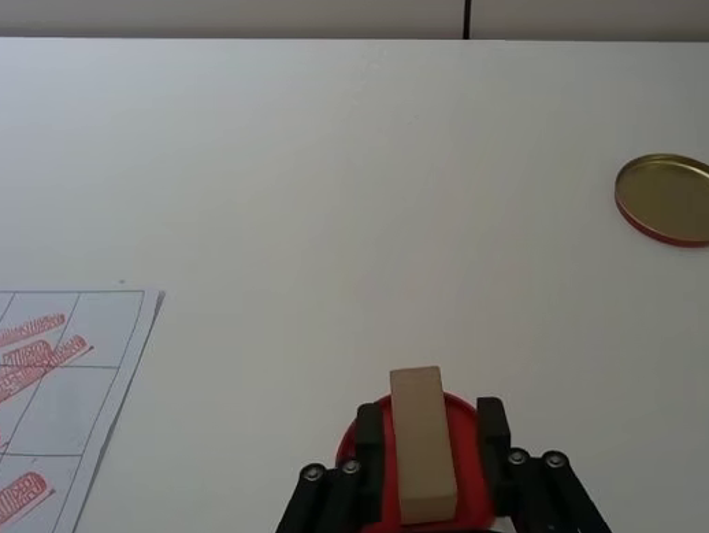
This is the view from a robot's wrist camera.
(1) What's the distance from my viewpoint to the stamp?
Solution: 16.2 centimeters
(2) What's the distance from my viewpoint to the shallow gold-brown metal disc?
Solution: 27.3 centimeters
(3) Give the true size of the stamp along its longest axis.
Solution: 4.6 centimeters
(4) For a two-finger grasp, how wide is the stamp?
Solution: 1.6 centimeters
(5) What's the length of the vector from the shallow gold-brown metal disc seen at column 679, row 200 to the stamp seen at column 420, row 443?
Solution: 19.5 centimeters
